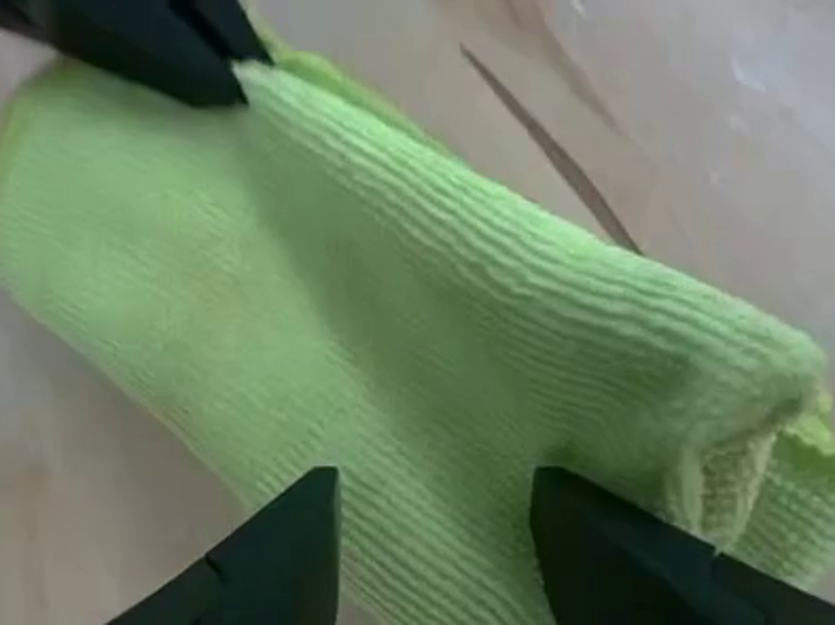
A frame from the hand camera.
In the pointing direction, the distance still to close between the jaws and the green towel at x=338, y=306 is 2.4cm.
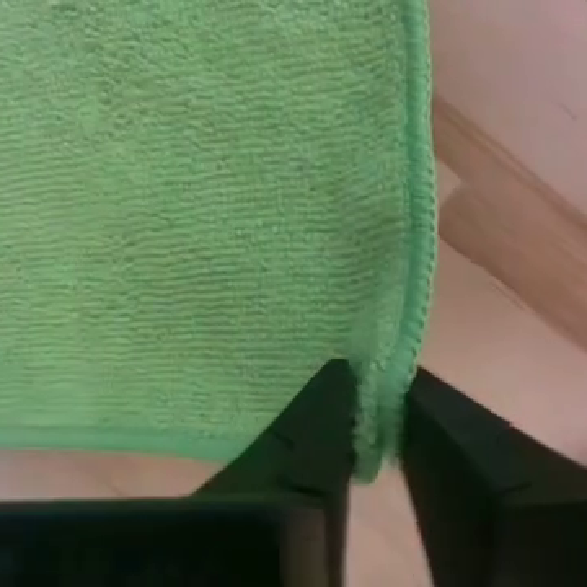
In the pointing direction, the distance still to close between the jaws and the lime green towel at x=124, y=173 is 3.7cm.
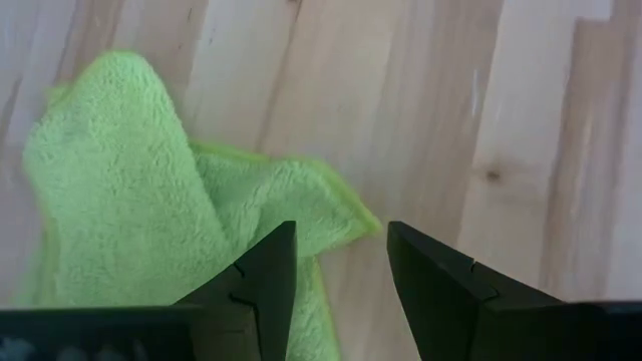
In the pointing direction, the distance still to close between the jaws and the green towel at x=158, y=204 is 2.9cm.
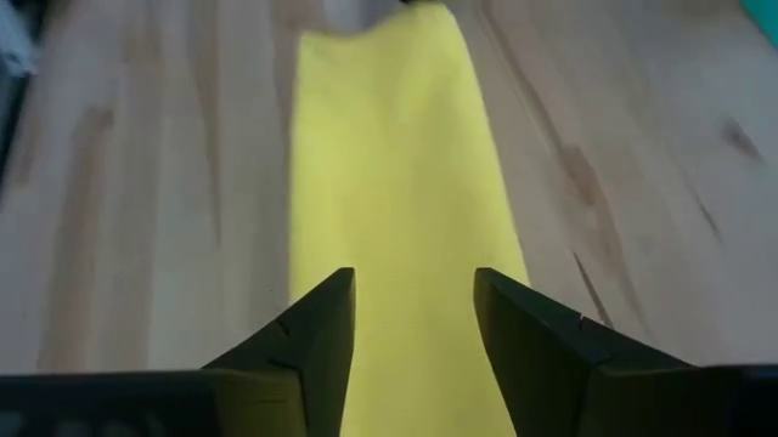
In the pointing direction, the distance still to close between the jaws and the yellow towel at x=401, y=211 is 9.6cm.
